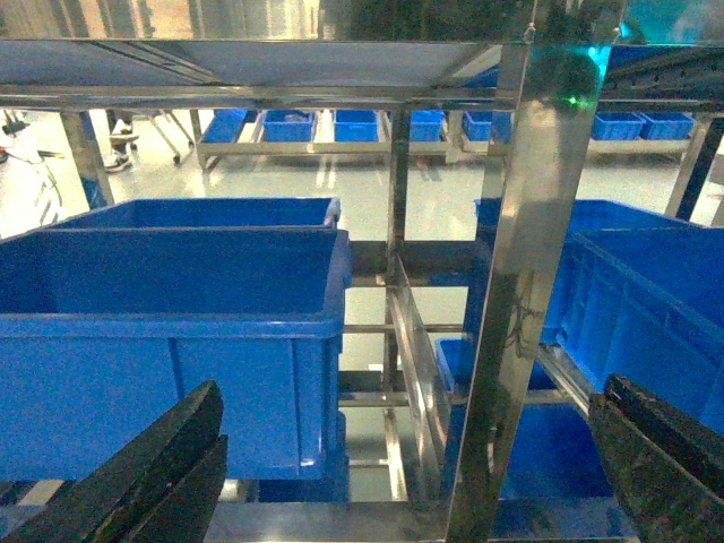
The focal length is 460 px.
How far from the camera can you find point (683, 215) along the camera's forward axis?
1.038m

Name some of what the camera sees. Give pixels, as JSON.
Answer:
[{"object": "shelf post", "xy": [519, 284]}]

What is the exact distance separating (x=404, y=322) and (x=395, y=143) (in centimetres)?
39.2

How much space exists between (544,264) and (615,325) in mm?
330

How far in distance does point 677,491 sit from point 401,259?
97.6 cm

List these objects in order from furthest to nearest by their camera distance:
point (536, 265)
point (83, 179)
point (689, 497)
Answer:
point (83, 179) > point (536, 265) > point (689, 497)

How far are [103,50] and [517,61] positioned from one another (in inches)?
9.46

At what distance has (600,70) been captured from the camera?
0.203 meters

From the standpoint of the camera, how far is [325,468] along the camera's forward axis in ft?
1.423

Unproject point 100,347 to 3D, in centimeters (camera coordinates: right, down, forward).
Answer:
(-22.6, 5.4, 37.8)

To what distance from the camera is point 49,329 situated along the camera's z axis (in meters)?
0.354

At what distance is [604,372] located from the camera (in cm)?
54.4

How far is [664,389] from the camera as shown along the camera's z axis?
1.432 ft

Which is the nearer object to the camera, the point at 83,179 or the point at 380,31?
the point at 380,31

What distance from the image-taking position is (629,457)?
0.294 feet

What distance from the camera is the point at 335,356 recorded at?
16.30 inches

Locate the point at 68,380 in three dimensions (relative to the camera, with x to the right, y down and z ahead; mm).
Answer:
(-263, 85, 394)

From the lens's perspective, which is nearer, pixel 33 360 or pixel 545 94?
pixel 545 94
